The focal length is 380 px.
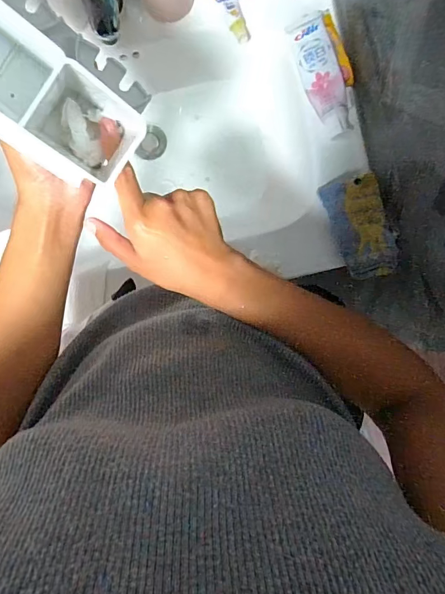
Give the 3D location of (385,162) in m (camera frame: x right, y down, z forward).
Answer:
(0.207, -0.172, 0.484)

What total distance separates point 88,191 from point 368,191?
13.20 inches

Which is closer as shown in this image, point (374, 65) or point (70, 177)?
point (70, 177)

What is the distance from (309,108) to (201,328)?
36.8 cm

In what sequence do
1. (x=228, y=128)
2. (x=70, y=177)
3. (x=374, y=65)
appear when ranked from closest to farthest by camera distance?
(x=70, y=177) → (x=374, y=65) → (x=228, y=128)

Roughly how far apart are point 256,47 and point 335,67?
15.4 cm

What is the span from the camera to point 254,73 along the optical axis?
591 mm

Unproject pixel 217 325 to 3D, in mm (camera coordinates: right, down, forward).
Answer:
(-5, 25, 338)

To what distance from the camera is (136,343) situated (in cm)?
32.5

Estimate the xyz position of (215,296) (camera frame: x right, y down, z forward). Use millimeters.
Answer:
(-7, -1, 331)

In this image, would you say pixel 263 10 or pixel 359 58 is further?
pixel 263 10

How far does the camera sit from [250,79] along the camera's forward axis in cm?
59.8

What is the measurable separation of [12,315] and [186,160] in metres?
0.43

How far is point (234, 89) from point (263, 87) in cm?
5.0

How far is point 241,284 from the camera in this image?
330 mm

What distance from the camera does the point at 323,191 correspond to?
508 millimetres

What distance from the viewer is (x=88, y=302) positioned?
0.52 metres

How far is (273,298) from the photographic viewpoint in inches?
13.25

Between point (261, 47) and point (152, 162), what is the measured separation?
0.804 feet

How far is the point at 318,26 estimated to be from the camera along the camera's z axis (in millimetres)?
492

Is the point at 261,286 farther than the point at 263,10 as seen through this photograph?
No

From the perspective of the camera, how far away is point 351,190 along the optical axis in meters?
0.48

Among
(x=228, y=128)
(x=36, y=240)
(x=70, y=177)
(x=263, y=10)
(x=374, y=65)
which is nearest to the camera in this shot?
(x=70, y=177)
